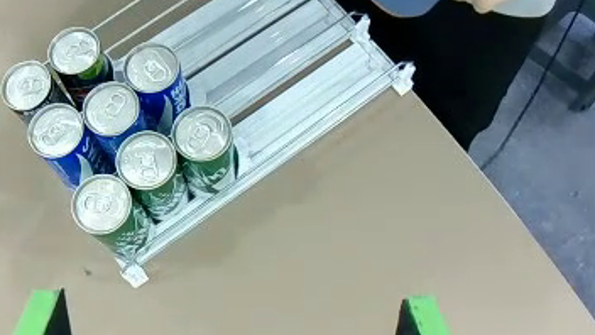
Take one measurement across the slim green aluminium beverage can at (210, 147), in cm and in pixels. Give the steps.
Physical size ~ 4.6 cm
Endpoints: (181, 158), (232, 140)
Apparent size = sqrt((232 - 181)**2 + (158 - 140)**2) = 54 px
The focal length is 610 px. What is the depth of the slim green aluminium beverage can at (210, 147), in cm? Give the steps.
Distance = focal length * physical size / apparent size = 610 * 4.6 / 54 = 52.0 cm
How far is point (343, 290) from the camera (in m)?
0.601
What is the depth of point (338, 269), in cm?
60.9
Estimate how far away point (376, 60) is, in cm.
68.0
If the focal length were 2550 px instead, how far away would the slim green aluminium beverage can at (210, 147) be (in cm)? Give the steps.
Distance = focal length * physical size / apparent size = 2550 * 4.6 / 54 = 217.2 cm
